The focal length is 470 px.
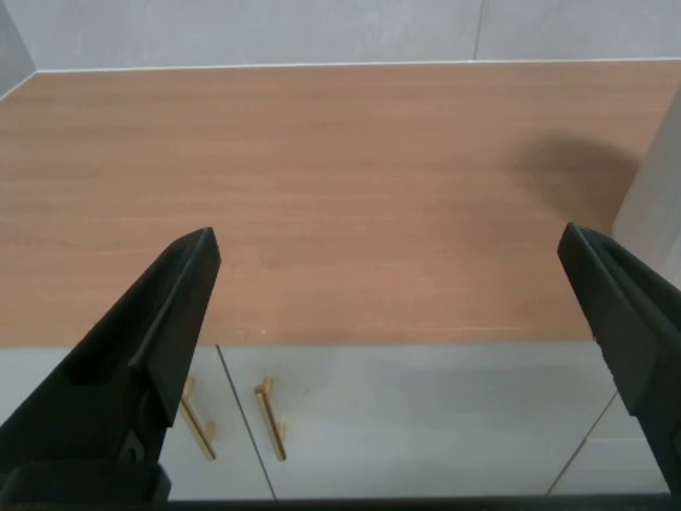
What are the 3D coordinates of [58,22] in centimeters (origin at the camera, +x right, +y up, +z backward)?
(-46.9, 39.0, -78.3)

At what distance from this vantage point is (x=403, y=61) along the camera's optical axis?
31.45 inches

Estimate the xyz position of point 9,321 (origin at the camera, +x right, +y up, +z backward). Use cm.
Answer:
(-29.1, -5.8, -41.3)

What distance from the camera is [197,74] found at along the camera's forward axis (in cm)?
78.7

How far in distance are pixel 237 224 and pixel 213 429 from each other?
0.758 feet

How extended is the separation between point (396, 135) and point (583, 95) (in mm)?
314

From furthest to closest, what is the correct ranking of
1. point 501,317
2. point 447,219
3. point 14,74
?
point 14,74 → point 447,219 → point 501,317

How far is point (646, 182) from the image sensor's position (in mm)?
375

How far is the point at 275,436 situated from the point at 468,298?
265 mm

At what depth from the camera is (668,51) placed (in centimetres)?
77.2

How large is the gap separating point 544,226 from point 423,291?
0.520ft

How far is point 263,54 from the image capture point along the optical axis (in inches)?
31.75

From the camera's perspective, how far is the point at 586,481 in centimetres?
66.2

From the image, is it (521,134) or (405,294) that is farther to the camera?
(521,134)

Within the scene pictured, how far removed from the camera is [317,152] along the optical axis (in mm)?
586

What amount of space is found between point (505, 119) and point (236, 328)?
467mm

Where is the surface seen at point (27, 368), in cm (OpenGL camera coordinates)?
(-27.6, -10.0, -41.3)

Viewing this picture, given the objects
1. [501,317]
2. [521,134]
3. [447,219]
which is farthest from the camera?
[521,134]

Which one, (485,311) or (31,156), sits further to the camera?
(31,156)

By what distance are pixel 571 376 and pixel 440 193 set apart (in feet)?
0.76

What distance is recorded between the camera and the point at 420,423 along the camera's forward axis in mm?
501

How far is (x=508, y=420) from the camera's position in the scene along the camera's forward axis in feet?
1.62

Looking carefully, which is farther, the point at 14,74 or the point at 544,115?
the point at 14,74
